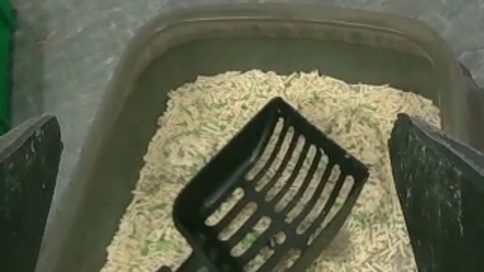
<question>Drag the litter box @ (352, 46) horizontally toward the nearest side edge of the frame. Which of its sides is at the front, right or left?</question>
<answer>Right.</answer>
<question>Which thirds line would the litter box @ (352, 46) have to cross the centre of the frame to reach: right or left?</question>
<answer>Left.</answer>
